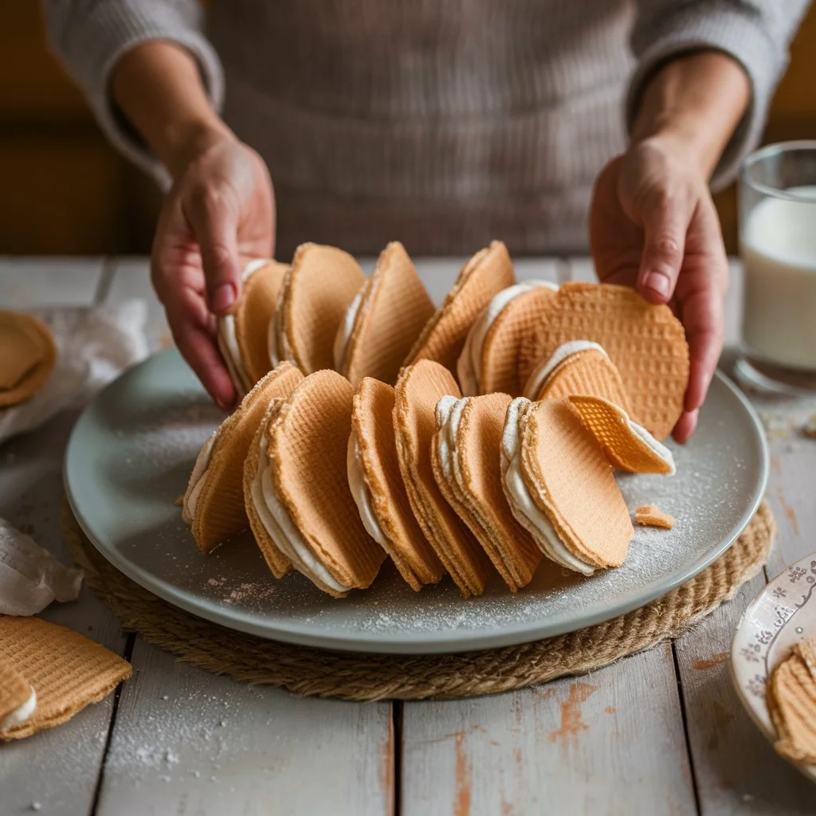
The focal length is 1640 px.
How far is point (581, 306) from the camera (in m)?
0.897
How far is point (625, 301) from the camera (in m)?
0.893
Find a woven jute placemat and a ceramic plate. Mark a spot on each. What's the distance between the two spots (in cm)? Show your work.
Woven jute placemat: pixel (419, 668), depth: about 76.1 cm
Ceramic plate: pixel (383, 614), depth: about 75.4 cm
Offset across the image: about 3.1 cm
Depth offset = 76.1 - 75.4 = 0.7 cm
Straight-line distance = sqrt(offset across the image^2 + depth offset^2) = sqrt(3.1^2 + 0.7^2) = 3.2 cm
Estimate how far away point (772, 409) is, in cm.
101.0
